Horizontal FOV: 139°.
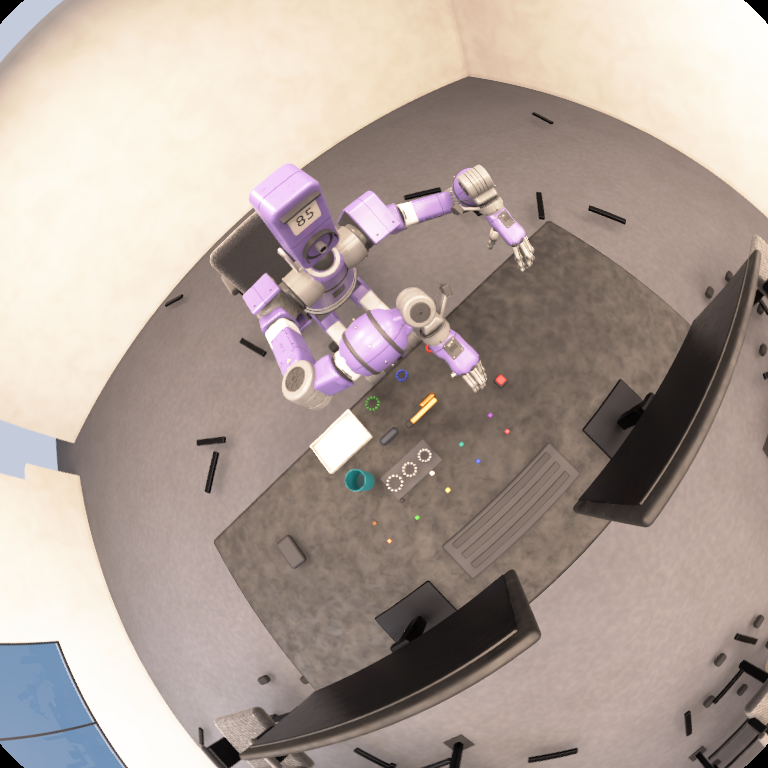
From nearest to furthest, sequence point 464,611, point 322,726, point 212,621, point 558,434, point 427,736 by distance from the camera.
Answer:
point 322,726, point 464,611, point 558,434, point 427,736, point 212,621

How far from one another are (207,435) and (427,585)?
2.022 m

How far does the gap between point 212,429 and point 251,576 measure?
1.501 metres

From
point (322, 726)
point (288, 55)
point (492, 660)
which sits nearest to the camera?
point (492, 660)

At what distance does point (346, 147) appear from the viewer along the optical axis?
2963mm

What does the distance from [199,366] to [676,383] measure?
2945 millimetres

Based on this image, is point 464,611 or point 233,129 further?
point 233,129

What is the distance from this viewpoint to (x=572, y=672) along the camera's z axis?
981 millimetres

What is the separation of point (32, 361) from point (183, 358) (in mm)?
2250

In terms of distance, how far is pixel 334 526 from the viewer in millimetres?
927

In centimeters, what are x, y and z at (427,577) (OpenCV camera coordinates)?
(12.6, 56.1, 79.7)

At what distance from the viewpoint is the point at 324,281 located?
0.841 metres

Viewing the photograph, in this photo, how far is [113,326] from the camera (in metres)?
2.710

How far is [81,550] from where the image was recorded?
206.4 centimetres

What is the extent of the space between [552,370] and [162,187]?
3561 millimetres

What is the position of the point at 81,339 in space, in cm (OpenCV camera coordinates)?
(-348.9, -51.3, 245.2)

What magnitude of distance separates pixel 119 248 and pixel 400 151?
121.05 inches

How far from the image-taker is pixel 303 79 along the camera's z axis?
218.8 cm

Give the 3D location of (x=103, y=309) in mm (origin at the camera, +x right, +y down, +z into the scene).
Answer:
(-3130, -831, 2495)

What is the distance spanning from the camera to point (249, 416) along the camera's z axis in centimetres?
207.6

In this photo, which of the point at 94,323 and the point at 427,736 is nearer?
the point at 427,736

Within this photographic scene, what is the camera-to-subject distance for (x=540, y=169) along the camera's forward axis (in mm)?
2074

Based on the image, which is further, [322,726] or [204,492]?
[204,492]
